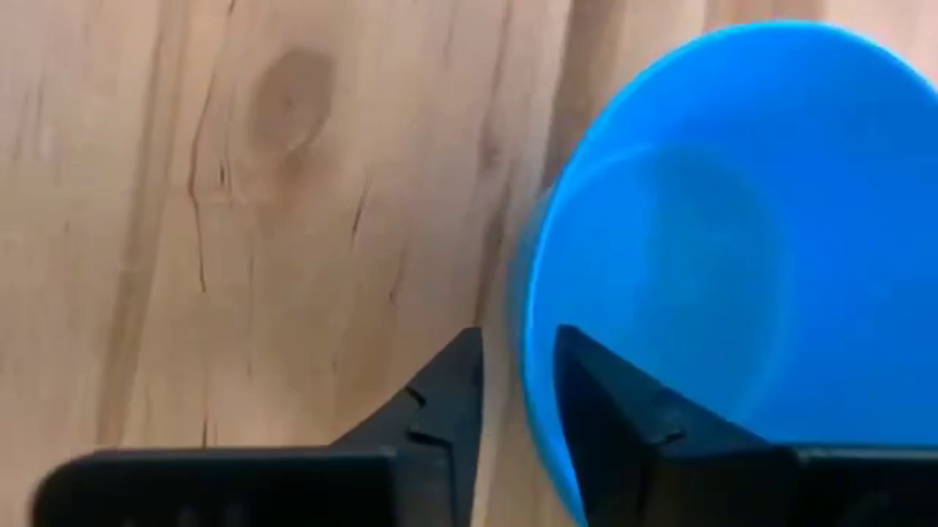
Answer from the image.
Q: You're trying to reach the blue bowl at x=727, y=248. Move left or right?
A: Right
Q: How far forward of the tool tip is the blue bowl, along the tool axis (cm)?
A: Roughly 3.0 cm
